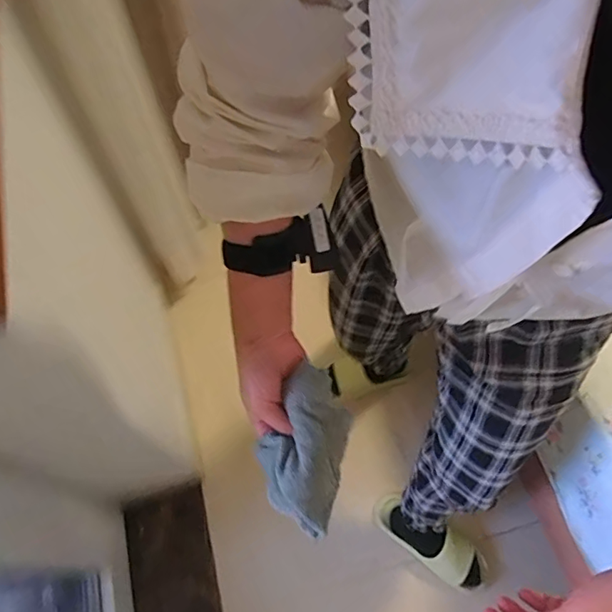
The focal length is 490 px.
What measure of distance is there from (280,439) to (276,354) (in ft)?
0.242

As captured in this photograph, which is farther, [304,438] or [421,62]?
[304,438]

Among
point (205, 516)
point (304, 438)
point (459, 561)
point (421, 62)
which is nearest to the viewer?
point (421, 62)

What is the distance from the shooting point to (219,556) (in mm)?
1060

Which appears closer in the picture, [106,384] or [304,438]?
[304,438]

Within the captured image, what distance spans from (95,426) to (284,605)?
0.534 meters

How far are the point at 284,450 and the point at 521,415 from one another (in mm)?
308

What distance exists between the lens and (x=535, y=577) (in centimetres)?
101.4

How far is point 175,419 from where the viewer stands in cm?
114.5

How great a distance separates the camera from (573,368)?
534mm

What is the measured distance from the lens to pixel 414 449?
117.0 centimetres

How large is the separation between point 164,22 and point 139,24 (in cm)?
5.1

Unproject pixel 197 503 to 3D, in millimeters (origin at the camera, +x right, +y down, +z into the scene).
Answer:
(-242, 441, 1102)

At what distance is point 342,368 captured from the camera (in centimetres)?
120.7

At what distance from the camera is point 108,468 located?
1.023 meters

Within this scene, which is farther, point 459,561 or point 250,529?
point 250,529

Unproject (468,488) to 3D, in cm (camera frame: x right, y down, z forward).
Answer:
(23.7, 26.5, 72.0)

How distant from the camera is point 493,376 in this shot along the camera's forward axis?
21.49 inches

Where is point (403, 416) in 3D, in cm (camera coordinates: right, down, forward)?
(23.5, 26.8, 119.3)

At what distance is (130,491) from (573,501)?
839 mm

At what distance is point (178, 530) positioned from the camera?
1.062 meters

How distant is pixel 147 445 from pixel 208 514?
0.206 meters

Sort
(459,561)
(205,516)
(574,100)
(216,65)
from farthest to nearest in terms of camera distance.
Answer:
1. (205,516)
2. (459,561)
3. (216,65)
4. (574,100)
